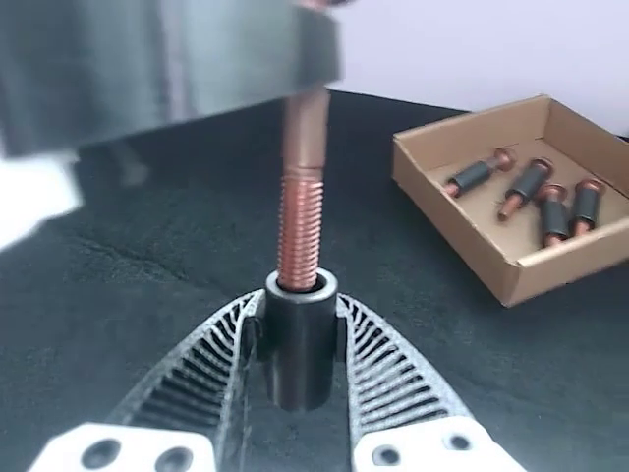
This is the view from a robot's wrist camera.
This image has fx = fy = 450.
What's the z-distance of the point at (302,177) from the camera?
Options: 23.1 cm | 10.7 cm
10.7 cm
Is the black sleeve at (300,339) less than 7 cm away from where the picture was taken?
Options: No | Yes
No
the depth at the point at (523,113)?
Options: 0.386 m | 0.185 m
0.386 m
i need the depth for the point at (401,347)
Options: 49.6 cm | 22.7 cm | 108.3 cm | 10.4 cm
10.4 cm
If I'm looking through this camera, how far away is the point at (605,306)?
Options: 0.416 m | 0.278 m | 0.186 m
0.278 m
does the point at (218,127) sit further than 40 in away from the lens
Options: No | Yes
No
